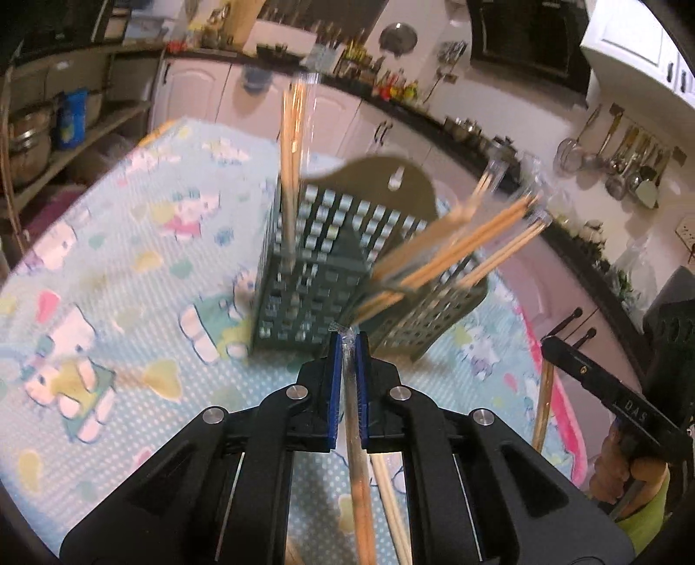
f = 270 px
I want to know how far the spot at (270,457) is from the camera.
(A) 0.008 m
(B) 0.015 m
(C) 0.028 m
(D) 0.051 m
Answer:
(D)
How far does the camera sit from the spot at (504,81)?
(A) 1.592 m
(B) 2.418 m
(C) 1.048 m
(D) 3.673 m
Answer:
(C)
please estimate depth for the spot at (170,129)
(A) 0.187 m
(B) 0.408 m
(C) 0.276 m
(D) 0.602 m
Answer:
(B)
